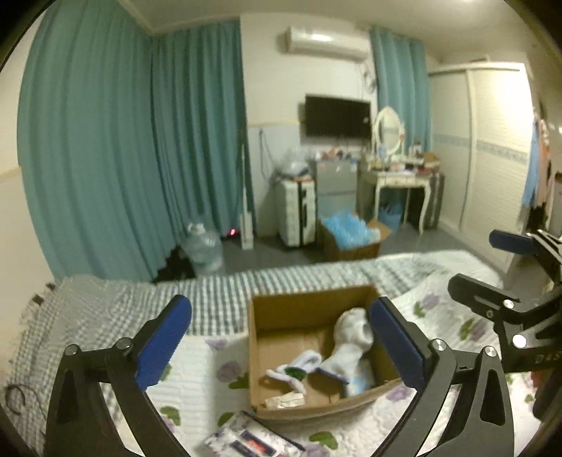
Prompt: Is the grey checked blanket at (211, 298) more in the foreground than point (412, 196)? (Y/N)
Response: Y

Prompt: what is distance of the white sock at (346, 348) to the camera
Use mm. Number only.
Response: 307

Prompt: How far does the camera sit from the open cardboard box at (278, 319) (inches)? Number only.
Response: 14.4

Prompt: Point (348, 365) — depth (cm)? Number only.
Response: 28.5

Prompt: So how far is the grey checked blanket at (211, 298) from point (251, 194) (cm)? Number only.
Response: 171.8

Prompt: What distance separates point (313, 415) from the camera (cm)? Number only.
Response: 21.5

